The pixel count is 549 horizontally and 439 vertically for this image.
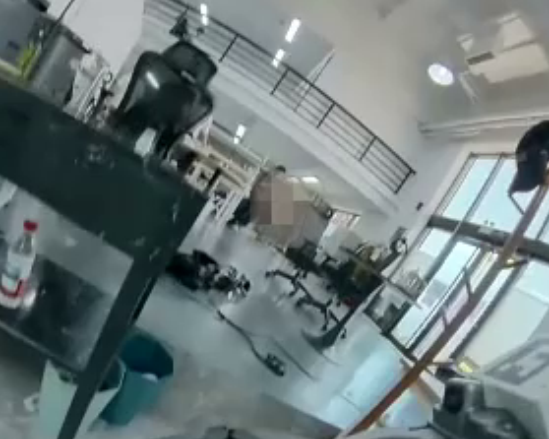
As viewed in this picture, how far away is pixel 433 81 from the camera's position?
6.038m

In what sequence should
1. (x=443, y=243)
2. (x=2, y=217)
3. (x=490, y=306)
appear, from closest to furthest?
(x=2, y=217)
(x=490, y=306)
(x=443, y=243)

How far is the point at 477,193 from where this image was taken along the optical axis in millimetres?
5300

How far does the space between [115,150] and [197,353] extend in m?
0.912

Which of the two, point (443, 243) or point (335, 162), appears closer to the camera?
point (443, 243)

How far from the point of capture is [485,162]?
5558 millimetres

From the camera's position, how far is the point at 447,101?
6.172 metres

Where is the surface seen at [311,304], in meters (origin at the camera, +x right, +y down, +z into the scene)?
(0.420, 0.903, 3.137)

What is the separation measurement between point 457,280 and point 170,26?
7.106 m

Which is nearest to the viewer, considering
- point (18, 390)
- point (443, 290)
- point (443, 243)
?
point (18, 390)

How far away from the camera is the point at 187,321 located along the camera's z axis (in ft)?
4.102

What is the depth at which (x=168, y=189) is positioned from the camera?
44.4cm

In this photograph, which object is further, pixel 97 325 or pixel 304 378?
pixel 304 378

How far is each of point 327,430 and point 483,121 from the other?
6122mm

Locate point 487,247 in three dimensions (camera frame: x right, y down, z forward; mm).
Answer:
(3500, 320, 4499)

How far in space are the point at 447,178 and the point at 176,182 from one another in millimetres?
6596

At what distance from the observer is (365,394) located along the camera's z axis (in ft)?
5.815

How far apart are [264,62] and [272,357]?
6084mm

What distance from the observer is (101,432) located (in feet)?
2.396

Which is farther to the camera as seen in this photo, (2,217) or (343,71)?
(343,71)

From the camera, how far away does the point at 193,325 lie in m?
1.255

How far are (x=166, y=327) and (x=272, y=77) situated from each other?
6.026 metres

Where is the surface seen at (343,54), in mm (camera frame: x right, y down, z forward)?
(1463, -3424, 6011)
